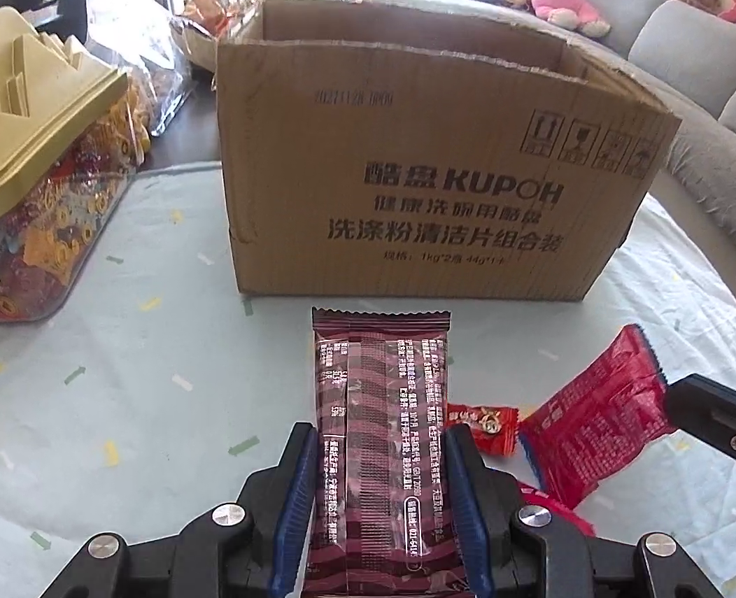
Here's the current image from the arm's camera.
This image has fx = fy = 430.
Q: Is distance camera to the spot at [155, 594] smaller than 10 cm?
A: Yes.
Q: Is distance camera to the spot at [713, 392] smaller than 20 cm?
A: Yes.
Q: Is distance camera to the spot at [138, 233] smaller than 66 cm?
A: Yes.
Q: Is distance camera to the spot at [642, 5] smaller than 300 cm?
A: Yes.
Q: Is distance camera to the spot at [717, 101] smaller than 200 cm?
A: Yes.
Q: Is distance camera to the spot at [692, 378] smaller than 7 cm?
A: No.
